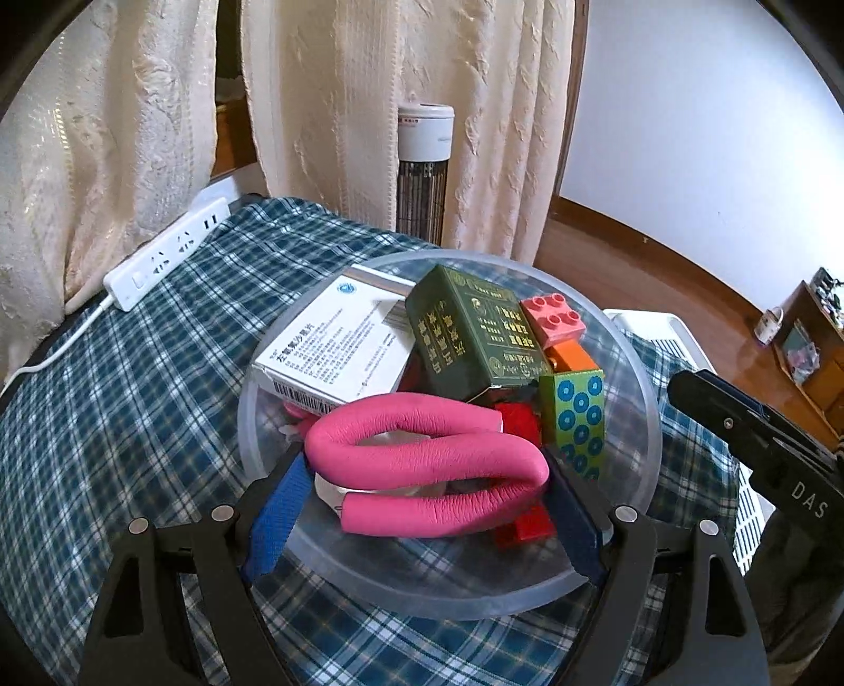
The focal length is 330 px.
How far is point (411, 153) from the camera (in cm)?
45.6
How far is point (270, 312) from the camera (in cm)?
23.1
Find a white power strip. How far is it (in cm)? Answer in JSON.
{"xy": [183, 239], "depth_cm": 28.2}
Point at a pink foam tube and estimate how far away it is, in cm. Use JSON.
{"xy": [467, 446], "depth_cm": 10.3}
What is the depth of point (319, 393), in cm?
12.8
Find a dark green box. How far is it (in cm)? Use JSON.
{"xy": [479, 349], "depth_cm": 13.2}
